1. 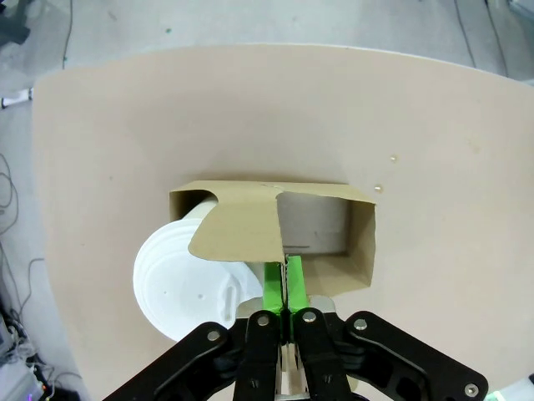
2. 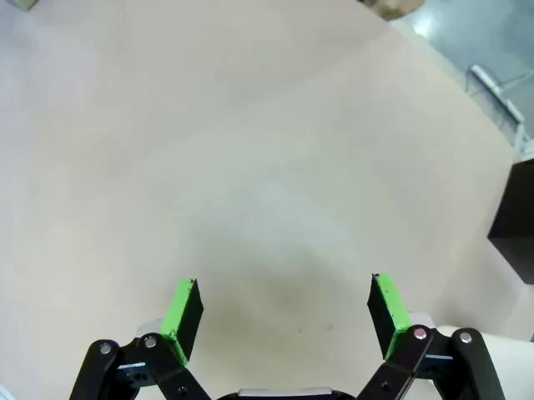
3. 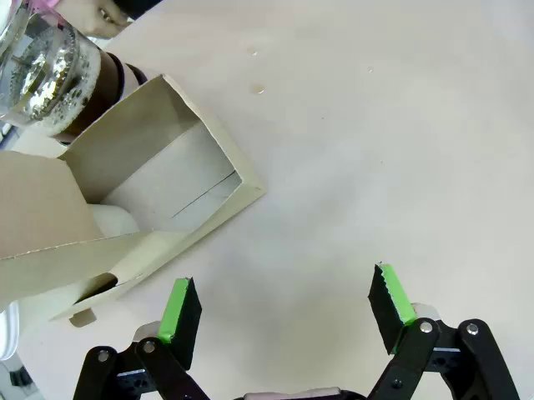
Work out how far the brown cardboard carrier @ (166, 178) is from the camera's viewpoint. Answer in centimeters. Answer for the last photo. 25.5 cm
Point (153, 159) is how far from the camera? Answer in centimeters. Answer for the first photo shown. 33.1 cm
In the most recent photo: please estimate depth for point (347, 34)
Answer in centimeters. 24.0 cm
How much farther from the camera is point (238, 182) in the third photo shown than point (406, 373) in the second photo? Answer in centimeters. 17.4 cm
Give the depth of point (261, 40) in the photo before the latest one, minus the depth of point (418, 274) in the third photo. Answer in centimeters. 4.6 cm
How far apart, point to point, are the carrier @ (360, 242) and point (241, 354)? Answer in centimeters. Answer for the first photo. 24.8 cm
